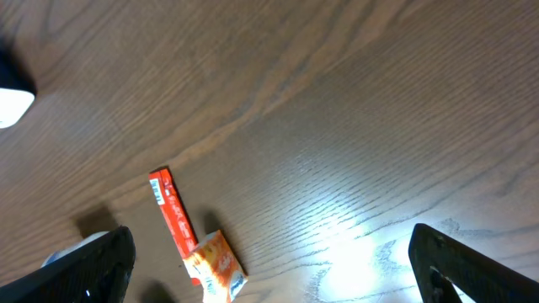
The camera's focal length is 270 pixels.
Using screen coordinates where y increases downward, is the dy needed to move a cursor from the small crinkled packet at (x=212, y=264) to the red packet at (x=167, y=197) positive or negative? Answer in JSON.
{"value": "negative"}
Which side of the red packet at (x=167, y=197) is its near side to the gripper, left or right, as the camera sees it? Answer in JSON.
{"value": "right"}
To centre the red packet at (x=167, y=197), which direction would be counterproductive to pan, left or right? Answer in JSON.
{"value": "right"}
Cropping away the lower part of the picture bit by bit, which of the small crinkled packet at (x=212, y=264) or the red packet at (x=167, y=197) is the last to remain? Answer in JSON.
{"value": "the red packet"}
